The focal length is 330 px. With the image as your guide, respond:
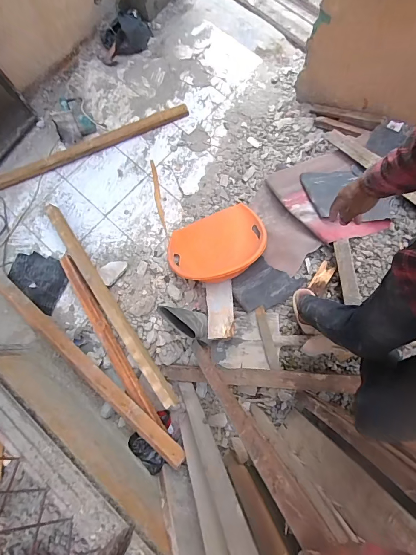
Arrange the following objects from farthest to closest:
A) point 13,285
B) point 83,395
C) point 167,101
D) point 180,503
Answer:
1. point 167,101
2. point 13,285
3. point 83,395
4. point 180,503

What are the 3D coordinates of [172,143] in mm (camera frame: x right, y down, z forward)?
(-193, -745, 1795)

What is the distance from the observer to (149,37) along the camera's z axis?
79.04 inches

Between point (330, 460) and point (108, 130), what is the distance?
187.8cm

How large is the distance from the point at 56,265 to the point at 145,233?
47.7cm

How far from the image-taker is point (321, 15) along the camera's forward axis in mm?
1307

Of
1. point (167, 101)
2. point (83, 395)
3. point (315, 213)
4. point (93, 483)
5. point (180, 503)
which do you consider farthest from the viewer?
point (167, 101)

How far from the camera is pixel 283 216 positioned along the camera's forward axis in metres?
1.45

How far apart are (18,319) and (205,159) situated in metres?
1.25

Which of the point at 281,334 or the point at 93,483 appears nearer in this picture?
the point at 93,483

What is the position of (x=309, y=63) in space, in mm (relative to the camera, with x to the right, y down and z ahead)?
(484, -1020, 1515)

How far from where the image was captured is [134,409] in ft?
4.43

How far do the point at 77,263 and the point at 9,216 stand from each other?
57.8 cm

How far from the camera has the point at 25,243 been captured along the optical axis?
1.74 m

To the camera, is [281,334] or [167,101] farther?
[167,101]

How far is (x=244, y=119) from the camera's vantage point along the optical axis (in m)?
1.78

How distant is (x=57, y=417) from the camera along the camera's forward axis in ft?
3.98

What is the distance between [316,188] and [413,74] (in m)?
0.55

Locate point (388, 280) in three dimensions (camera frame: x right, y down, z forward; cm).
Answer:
(36.0, 0.5, 64.0)

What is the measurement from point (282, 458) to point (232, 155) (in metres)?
1.42

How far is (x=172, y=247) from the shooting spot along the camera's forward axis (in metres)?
1.59

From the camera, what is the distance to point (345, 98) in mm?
1492

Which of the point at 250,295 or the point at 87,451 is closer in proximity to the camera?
the point at 87,451
